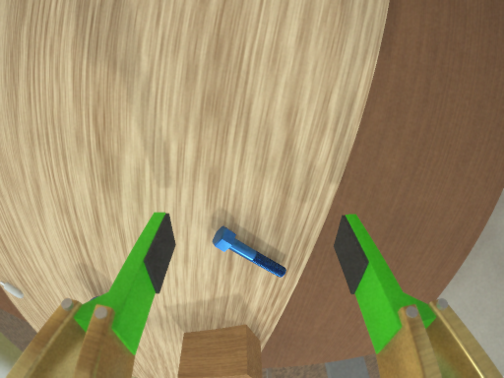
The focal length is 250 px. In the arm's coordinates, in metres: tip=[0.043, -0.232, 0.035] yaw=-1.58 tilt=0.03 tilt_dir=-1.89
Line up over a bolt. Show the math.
Bolt: pixel (229, 241)
Where the gripper would land: (254, 207)
Offset right in the image: about -0.014 m
Offset up in the image: about -0.016 m
Image right, in the arm's axes = (cos(yaw), sin(yaw)) = (cos(-1.58), sin(-1.58)) = (-0.009, -1.000)
Image up, in the arm's axes = (-sin(yaw), cos(yaw)) = (1.000, -0.009)
Move = offset right * image right + offset up * image up = -0.014 * (-0.009, -1.000) + (-0.016) * (1.000, -0.009) = (-0.016, 0.014) m
Goal = tip + move = (0.043, -0.232) + (-0.016, 0.014) = (0.027, -0.218) m
Length of the move = sqrt((-0.016)^2 + 0.014^2) = 0.021 m
Lined up before the move (within 0.02 m)? 0.021 >= 0.02, so no
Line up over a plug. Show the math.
Plug: pixel (12, 289)
Where the gripper would land: (254, 207)
Offset right in the image: about -0.306 m
Offset up in the image: about -0.134 m
Image right, in the arm's axes = (cos(yaw), sin(yaw)) = (cos(-1.58), sin(-1.58)) = (-0.009, -1.000)
Image up, in the arm's axes = (-sin(yaw), cos(yaw)) = (1.000, -0.009)
Move = offset right * image right + offset up * image up = -0.306 * (-0.009, -1.000) + (-0.134) * (1.000, -0.009) = (-0.131, 0.307) m
Goal = tip + move = (0.043, -0.232) + (-0.131, 0.307) = (-0.088, 0.075) m
Length of the move = sqrt((-0.131)^2 + 0.307^2) = 0.334 m
Lined up before the move (within 0.02 m)? 0.334 >= 0.02, so no
